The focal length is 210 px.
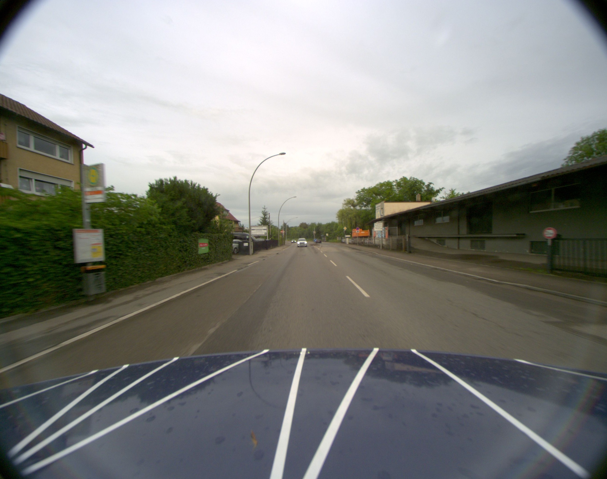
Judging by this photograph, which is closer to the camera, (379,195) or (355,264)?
(355,264)

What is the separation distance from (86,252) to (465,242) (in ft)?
79.5

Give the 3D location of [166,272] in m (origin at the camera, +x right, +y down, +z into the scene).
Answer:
(-5.67, 1.24, 8.74)

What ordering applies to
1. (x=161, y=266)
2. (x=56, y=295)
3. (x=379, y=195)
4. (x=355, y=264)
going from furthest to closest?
(x=379, y=195) > (x=355, y=264) > (x=161, y=266) > (x=56, y=295)

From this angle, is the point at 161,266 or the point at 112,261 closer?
the point at 112,261

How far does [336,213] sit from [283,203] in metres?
20.3

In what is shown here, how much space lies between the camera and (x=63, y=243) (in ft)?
16.7

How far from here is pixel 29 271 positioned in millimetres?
4500

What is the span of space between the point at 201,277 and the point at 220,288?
2435mm

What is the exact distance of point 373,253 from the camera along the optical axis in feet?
75.7

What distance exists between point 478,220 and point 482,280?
503 inches

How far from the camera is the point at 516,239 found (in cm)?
1448

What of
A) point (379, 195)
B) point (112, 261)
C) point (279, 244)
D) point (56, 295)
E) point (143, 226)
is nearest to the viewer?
point (56, 295)

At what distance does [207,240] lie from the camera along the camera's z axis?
12.2 m

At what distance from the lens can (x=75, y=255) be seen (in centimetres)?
516

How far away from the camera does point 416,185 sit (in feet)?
143

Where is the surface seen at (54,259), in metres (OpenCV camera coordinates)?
(-5.77, 0.40, 4.91)

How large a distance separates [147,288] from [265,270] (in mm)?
5280

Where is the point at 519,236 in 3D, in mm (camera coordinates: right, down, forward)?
(13966, -323, 13879)

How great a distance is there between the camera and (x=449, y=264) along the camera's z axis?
12.7 metres

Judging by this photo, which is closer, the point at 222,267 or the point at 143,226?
the point at 143,226

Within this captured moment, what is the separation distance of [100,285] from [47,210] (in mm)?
2586

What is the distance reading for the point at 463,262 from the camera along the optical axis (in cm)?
1333
